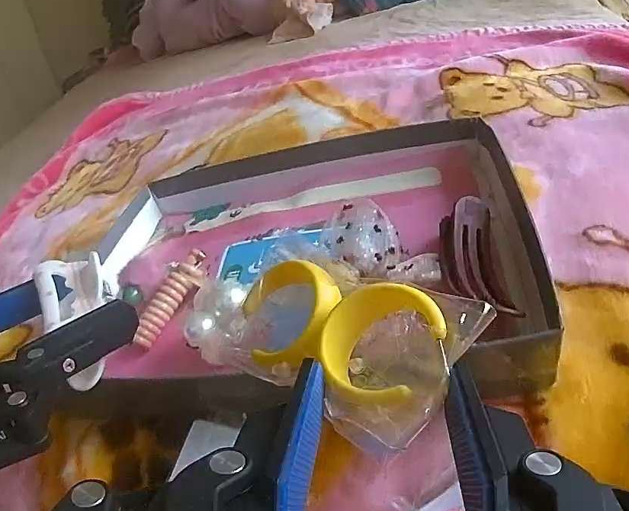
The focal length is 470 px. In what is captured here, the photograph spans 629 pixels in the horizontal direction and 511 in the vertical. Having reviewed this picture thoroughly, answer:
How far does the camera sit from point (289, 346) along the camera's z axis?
0.444 feet

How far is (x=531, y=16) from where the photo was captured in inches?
29.75

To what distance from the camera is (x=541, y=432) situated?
0.171 meters

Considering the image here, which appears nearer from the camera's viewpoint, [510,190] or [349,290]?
[349,290]

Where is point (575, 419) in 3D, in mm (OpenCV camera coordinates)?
(110, 72, 171)

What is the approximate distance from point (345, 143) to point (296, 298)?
0.823ft

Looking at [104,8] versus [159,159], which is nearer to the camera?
[159,159]

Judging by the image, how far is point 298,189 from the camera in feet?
1.286

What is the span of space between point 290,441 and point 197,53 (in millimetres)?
1426

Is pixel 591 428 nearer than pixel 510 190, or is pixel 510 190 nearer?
pixel 591 428

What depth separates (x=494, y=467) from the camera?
0.071 meters

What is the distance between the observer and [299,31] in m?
1.054

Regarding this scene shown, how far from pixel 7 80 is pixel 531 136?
294.4 cm

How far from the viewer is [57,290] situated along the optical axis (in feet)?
0.644

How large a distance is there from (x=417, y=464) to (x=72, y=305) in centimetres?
16.5

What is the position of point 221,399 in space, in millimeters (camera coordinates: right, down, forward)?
(-46, 68, 215)

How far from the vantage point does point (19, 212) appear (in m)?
0.617

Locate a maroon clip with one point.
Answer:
[469,253]
